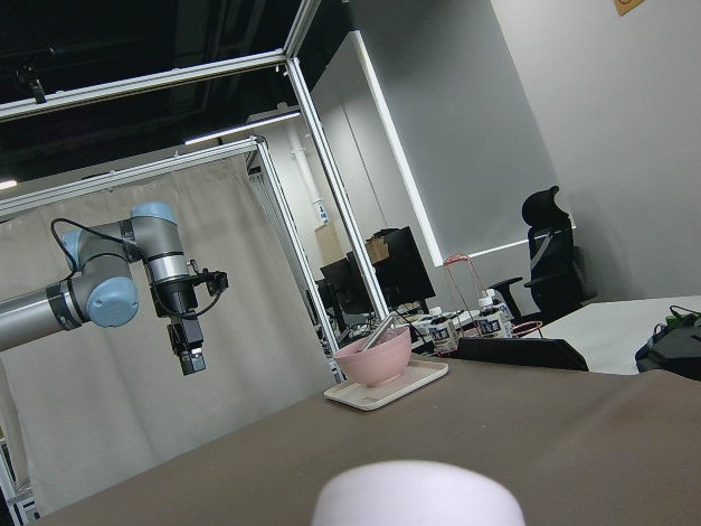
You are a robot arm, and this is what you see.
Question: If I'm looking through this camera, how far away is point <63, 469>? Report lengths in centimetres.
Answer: 169.3 centimetres

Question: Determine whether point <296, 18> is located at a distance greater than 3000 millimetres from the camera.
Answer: no

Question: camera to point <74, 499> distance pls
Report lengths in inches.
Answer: 66.3 inches

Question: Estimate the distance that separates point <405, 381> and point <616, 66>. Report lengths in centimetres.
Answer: 240.9 centimetres

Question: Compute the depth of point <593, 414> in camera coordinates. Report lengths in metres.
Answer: 0.660 metres

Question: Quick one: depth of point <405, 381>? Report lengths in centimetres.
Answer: 116.7 centimetres

